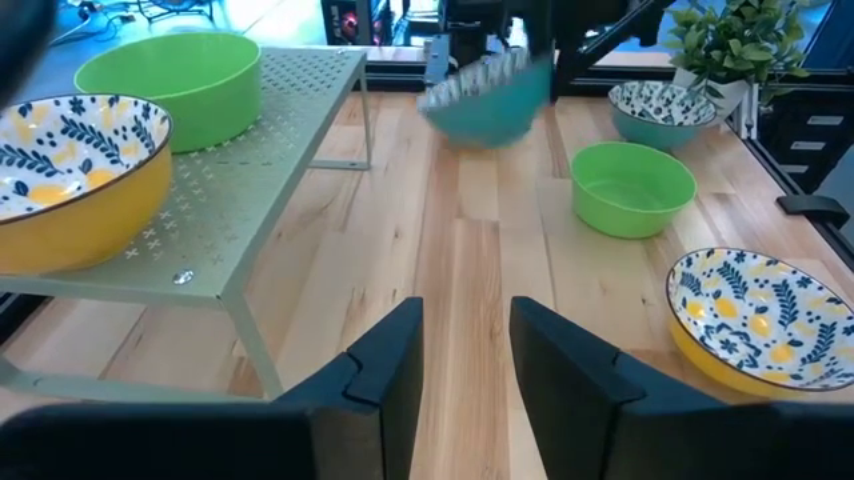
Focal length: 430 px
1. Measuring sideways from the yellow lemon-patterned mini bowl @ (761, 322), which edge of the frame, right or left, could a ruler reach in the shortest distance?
right
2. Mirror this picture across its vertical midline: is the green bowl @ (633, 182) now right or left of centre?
left
